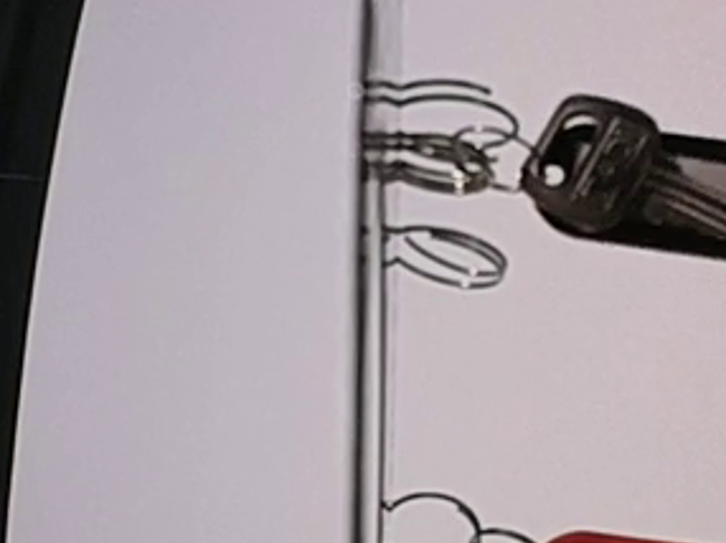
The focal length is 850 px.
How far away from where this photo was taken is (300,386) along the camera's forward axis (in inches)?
29.87

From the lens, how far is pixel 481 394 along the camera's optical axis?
0.702 meters

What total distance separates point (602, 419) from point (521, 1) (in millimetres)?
364

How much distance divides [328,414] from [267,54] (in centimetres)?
34.4

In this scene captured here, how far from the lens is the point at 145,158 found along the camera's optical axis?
2.753ft

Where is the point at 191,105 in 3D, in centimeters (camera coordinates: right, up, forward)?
(-16.9, 16.5, 82.5)

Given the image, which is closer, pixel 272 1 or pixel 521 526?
pixel 521 526

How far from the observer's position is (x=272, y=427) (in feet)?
2.511

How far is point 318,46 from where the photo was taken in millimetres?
782

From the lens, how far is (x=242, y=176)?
2.618 feet

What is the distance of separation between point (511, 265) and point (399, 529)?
24.6 centimetres

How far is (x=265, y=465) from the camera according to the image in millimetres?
766

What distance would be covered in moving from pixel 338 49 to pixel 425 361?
0.973ft

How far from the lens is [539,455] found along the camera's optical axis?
0.679 metres

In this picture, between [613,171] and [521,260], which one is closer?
[613,171]

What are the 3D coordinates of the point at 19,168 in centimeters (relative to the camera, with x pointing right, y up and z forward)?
(-123.6, 37.6, 289.6)

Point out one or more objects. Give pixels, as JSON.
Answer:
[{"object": "keyring", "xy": [450, 260]}]
